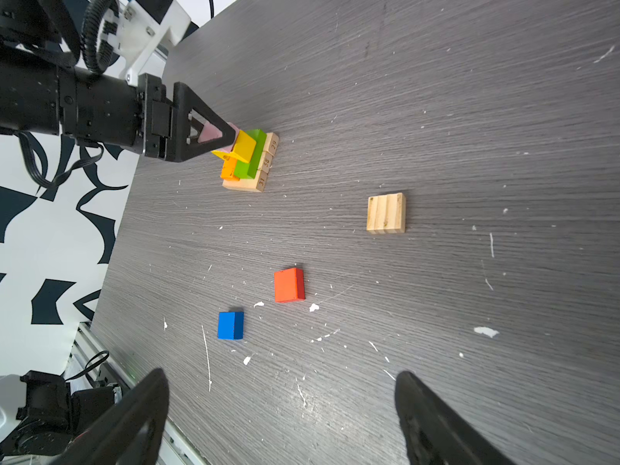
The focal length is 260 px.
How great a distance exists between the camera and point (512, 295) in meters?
0.19

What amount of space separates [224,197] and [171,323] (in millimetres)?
213

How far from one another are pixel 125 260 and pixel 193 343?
1.154 ft

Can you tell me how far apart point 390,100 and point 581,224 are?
0.17 meters

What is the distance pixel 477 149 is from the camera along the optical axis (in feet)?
0.72

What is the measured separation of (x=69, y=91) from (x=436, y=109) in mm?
307

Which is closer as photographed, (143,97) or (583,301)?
(583,301)

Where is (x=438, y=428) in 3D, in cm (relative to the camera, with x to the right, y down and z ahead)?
(3.3, 4.8, 7.2)

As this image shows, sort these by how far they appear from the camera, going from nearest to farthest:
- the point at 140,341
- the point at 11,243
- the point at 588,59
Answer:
the point at 588,59
the point at 140,341
the point at 11,243

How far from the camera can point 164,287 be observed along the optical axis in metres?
0.44

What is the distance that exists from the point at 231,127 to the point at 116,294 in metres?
0.51

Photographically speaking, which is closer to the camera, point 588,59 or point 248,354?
point 588,59

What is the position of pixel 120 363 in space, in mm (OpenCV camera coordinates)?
(-371, 240, 471)

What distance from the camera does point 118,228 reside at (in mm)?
647

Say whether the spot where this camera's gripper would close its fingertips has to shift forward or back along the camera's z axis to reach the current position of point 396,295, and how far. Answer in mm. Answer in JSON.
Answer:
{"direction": "forward", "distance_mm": 132}

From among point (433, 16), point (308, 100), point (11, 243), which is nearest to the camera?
point (433, 16)

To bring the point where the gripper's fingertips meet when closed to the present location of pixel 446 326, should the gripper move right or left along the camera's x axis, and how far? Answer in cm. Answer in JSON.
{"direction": "right", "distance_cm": 11.0}

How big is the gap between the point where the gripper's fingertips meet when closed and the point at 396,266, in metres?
0.16

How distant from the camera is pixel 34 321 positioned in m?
0.54

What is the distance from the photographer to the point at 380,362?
220 mm

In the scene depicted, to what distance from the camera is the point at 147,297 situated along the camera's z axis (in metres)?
0.47

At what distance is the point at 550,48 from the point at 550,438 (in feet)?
0.79

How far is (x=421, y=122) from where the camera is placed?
0.25 m

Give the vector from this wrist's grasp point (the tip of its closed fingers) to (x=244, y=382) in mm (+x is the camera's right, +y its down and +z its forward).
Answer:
(-66, 112, 201)

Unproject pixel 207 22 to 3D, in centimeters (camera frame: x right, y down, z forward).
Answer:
(-24.8, -47.1, 59.9)

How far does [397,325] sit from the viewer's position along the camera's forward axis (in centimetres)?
21.9
